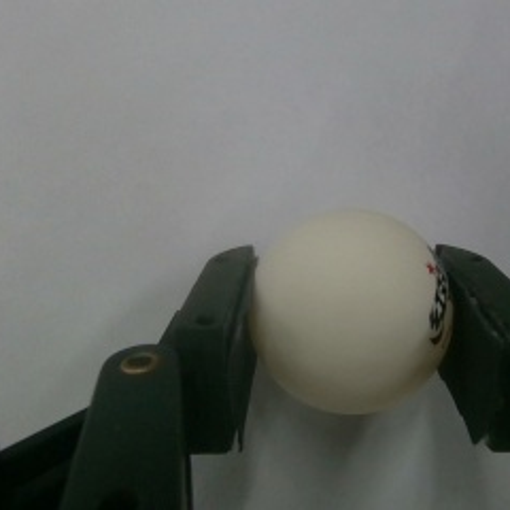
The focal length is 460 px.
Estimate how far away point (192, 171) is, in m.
0.136
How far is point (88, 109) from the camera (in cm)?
14.1
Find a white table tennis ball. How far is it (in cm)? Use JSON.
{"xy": [351, 315], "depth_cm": 6.4}
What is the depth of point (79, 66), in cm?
15.0
